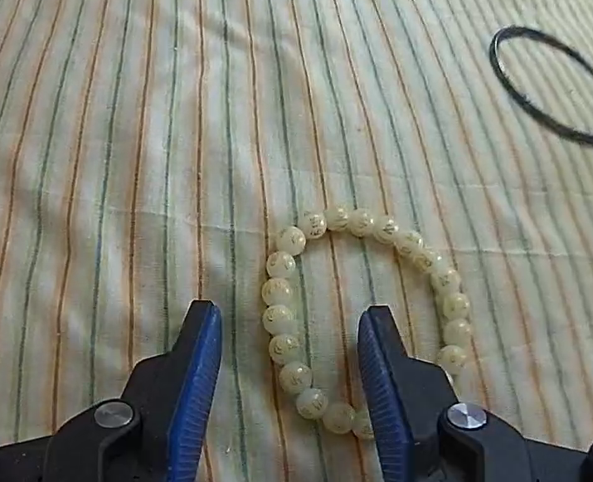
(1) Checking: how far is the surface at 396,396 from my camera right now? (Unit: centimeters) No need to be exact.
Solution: ~8 cm.
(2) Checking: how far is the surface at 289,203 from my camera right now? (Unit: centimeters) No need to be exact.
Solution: ~14 cm.
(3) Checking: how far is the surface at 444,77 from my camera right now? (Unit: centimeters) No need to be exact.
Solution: ~18 cm.
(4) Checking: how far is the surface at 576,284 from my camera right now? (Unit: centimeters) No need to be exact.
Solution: ~15 cm.
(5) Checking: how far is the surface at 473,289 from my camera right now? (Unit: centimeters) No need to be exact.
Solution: ~14 cm.
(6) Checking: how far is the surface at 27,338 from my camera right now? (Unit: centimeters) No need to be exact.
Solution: ~11 cm.
